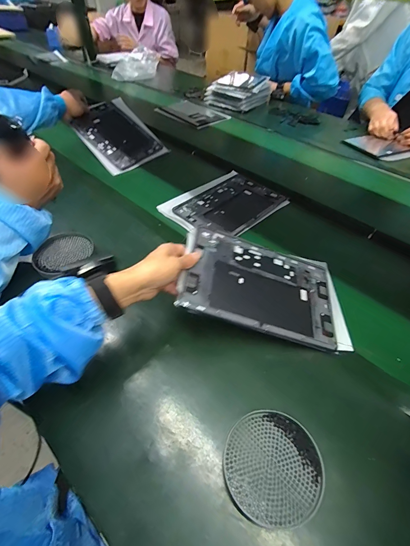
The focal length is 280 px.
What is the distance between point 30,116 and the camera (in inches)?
27.47

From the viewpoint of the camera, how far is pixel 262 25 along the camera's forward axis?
4.950 ft

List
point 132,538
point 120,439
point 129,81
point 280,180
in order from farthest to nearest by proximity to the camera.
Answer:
point 280,180
point 129,81
point 120,439
point 132,538

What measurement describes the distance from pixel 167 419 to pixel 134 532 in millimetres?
113

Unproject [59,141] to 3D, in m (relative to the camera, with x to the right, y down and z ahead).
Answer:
(-0.404, -0.365, 0.774)

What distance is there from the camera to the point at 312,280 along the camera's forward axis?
0.50 metres

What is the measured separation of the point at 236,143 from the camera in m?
1.62

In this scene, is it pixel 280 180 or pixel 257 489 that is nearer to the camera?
pixel 257 489

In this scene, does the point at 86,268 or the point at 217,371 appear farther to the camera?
the point at 217,371

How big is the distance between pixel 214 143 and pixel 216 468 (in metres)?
1.62

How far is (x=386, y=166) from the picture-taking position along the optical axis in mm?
943

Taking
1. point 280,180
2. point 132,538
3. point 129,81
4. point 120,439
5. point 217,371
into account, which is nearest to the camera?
point 132,538

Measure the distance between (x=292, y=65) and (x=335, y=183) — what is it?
2.035 ft

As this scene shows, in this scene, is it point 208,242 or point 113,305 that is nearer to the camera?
point 113,305

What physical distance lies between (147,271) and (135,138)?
0.67 metres

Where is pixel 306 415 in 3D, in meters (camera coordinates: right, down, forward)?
(0.147, 0.206, 0.405)

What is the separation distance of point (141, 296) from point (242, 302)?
156 millimetres

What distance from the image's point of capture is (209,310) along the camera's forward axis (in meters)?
0.40

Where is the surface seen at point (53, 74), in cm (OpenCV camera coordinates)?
(-86.6, -113.8, 160.0)

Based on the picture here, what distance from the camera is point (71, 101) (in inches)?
31.75

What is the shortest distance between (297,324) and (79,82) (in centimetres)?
188.3

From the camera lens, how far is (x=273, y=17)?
1.30 metres

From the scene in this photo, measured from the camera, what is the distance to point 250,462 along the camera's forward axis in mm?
334
